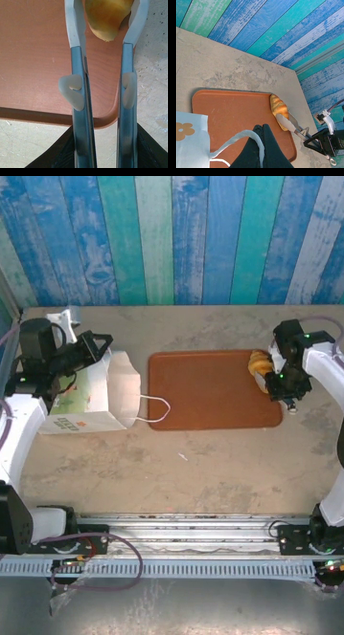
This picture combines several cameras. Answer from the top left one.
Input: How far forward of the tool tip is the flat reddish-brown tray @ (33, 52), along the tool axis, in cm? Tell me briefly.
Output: 8.0 cm more.
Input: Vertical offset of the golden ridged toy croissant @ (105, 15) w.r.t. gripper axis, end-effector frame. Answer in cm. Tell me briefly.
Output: Moving 7.0 cm up aligns it.
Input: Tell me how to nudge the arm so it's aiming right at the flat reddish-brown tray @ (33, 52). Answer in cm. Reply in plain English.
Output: 8.1 cm to the left and 3.3 cm up in the gripper frame.
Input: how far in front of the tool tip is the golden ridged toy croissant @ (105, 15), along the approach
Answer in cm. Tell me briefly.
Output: 6.4 cm from the fingertips.
